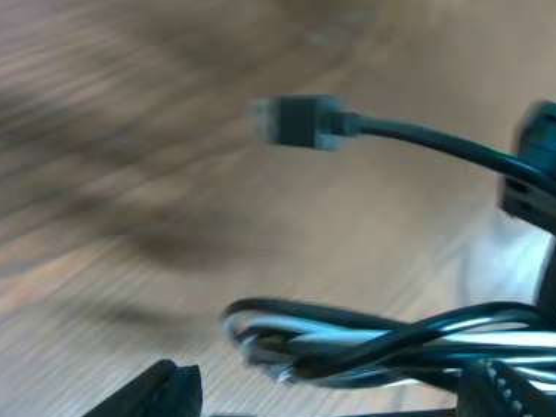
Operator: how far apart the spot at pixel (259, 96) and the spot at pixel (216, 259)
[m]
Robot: 0.124 m
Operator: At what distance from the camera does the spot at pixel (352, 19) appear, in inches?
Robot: 16.6 in
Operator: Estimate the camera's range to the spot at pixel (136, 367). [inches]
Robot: 10.4 in
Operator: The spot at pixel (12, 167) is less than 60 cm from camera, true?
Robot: Yes
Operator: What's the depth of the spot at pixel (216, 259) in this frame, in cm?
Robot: 30.1 cm
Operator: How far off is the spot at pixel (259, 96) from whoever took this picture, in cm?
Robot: 35.0 cm
